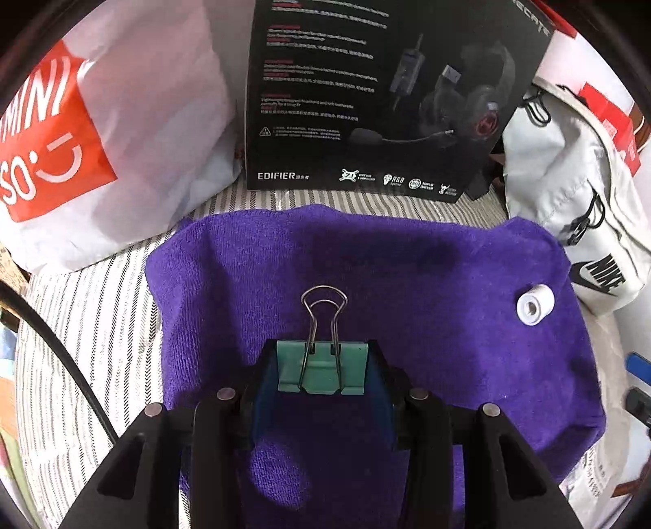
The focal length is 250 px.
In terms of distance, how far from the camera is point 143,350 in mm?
117

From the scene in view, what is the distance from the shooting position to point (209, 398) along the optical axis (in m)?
0.07

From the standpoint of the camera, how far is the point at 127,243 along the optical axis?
13.0 centimetres

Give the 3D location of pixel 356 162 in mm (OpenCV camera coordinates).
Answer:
(27, -92, 175)

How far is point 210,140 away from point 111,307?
12.7cm

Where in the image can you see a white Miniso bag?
(102,134)

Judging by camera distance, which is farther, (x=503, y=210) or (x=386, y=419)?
(x=503, y=210)

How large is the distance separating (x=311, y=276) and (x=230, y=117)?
0.12 m

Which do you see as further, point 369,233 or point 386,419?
point 369,233

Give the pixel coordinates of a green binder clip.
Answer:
(322,368)

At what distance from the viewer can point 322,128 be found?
0.476 feet

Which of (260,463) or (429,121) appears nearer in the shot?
(260,463)

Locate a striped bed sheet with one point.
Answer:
[102, 318]

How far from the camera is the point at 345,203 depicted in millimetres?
196

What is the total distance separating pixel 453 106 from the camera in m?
0.13

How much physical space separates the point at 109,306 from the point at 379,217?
0.604ft

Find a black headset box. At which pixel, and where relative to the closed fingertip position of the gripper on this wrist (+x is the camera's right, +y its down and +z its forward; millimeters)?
(366, 102), offset (30, -152, -1)

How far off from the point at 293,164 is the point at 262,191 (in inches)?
1.43

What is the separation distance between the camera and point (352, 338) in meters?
0.14

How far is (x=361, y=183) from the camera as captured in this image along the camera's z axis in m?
0.19

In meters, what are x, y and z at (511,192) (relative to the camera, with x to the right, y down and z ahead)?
(0.229, -0.109, 0.221)

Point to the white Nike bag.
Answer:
(578, 195)
